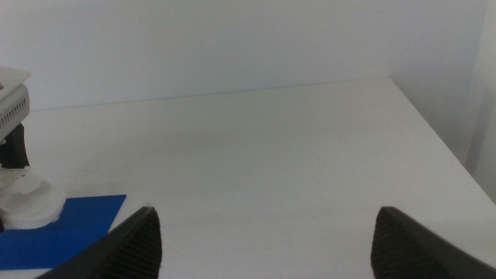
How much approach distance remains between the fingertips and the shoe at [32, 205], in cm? 19.5 cm
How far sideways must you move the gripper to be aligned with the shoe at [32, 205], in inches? 8.5 in left
